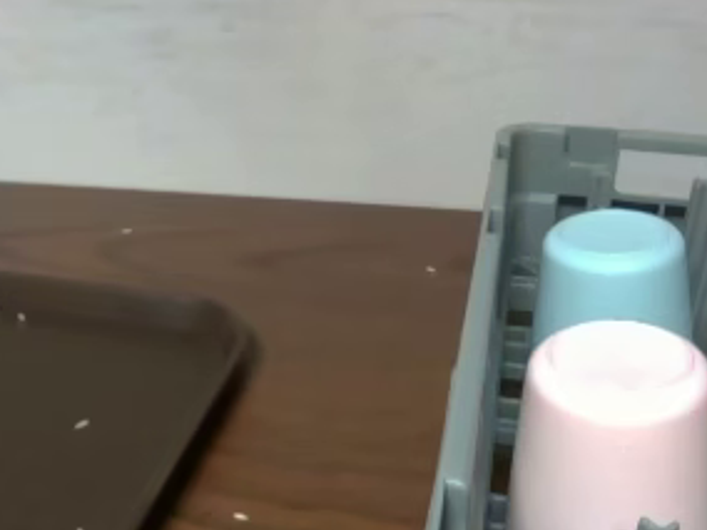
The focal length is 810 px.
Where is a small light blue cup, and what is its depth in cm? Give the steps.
Location: (611, 279)
Edges: (540, 279), (684, 272)
Size in pixels = √((684 − 540)² + (279 − 272)²) = 144 px
Real size ≈ 5.5 cm
Distance from the camera = focal length × real size / size in pixels = 810 × 5.5 / 144 = 30.9 cm
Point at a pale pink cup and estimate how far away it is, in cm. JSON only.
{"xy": [616, 441], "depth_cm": 23.4}
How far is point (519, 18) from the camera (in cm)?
54.7
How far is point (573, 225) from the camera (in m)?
0.341
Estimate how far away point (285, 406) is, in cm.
40.4
